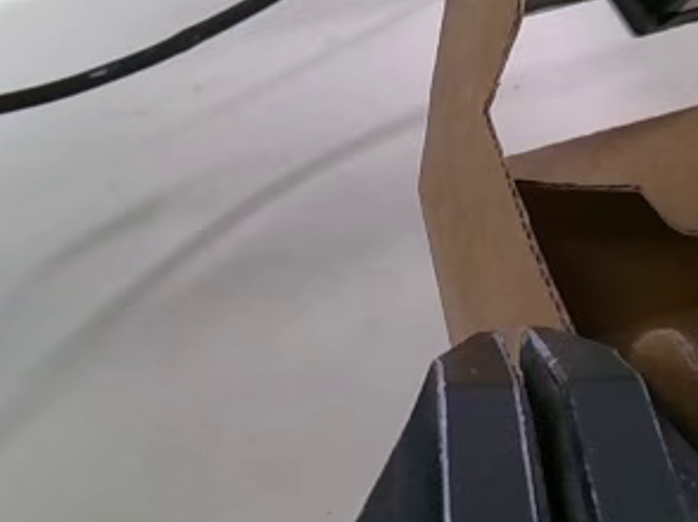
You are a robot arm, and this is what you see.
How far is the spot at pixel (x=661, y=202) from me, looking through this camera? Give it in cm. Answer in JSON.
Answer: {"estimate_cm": 13.6}
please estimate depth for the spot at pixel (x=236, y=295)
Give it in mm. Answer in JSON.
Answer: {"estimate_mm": 245}
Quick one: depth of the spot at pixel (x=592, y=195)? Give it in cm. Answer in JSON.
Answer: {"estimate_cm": 15.1}
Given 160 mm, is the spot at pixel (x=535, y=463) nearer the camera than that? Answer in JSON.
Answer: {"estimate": true}
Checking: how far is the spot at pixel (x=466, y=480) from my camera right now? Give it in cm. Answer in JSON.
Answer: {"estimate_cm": 6.5}
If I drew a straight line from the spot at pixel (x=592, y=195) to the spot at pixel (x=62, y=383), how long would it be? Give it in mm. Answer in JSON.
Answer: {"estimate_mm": 152}
